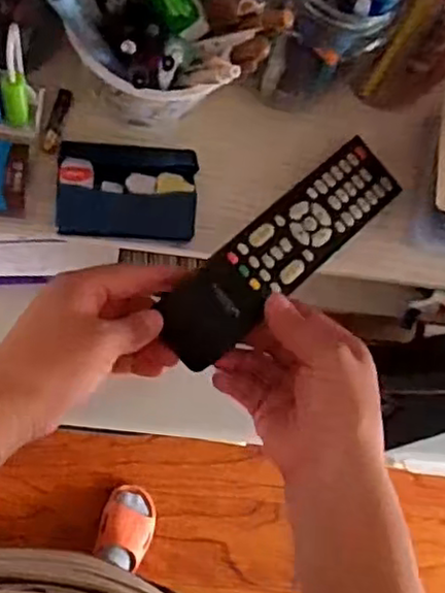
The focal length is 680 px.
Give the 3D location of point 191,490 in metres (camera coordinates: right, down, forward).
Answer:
(-0.069, 0.409, 1.404)

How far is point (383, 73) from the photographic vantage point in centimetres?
48.9

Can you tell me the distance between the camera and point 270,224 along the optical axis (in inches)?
17.42

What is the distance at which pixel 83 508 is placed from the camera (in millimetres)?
1312

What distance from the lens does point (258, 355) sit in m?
0.456

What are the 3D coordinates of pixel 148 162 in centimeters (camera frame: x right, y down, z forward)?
(-5.1, -8.8, 46.5)

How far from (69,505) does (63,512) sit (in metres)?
0.017

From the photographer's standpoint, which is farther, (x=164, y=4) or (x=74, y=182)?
(x=74, y=182)

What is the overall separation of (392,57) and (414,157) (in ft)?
0.240

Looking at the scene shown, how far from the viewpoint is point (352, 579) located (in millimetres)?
364

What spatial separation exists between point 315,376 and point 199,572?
1114mm

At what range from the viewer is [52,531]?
50.61 inches

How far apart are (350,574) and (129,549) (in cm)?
102.0

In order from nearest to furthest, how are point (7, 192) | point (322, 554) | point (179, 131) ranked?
point (322, 554), point (7, 192), point (179, 131)

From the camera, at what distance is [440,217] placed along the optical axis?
1.601 feet

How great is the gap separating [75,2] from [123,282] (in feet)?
0.477

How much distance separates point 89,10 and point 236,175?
19.4cm

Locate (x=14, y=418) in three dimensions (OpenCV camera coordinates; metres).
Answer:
(-0.109, 0.064, 0.343)

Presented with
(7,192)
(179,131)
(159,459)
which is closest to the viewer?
(7,192)

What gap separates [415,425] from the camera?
0.968 meters

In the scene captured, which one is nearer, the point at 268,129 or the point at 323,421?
the point at 323,421

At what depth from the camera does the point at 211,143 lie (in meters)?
0.533

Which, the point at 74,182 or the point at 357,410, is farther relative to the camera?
the point at 74,182
